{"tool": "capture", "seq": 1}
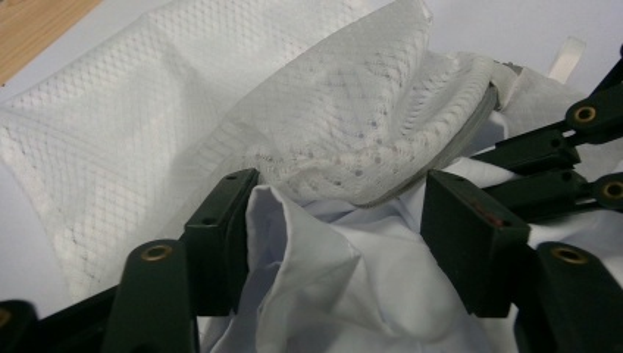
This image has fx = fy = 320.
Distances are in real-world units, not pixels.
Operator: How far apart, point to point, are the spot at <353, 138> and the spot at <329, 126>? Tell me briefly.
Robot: 1.2cm
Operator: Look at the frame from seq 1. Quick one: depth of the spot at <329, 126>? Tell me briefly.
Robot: Approximately 12.1cm.
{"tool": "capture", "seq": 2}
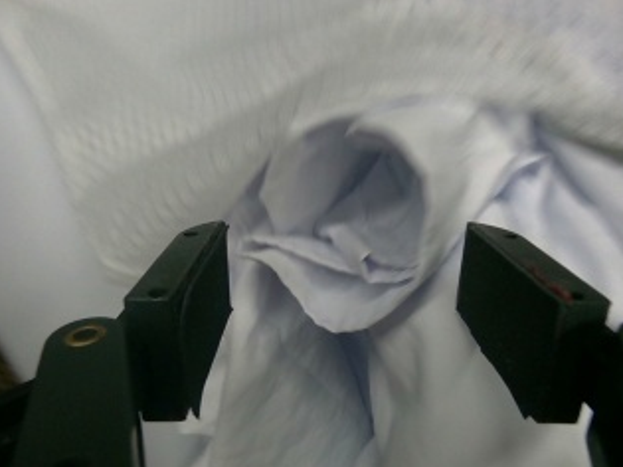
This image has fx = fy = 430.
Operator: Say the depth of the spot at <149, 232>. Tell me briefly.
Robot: 21.7cm from the camera.
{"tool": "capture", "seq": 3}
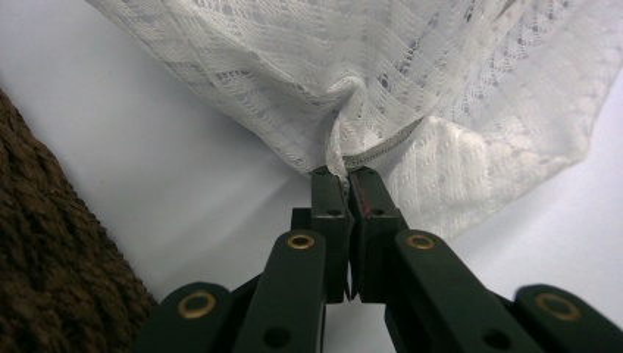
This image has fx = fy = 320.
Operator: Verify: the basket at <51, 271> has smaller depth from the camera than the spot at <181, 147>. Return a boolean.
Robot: true
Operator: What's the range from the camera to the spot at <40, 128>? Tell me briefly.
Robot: It's about 11.5cm away.
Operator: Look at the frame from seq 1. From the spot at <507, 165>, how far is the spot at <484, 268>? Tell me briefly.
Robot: Looks like 4.4cm.
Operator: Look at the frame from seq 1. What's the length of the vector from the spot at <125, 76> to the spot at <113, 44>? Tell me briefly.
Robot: They're about 3.0cm apart.
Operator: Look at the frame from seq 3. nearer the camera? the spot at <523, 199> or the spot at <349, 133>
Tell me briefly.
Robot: The spot at <349, 133> is closest.
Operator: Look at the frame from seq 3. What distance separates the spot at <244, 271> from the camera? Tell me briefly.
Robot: The spot at <244, 271> sits about 10.7cm away.
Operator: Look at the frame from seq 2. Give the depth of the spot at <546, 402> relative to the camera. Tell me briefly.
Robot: 7.2cm.
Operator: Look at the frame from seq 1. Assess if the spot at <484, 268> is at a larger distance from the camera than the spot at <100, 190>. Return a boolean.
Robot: false
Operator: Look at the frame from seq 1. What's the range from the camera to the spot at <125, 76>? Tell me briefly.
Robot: I'd estimate 24.5cm.
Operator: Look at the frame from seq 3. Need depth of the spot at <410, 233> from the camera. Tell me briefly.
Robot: About 6.8cm.
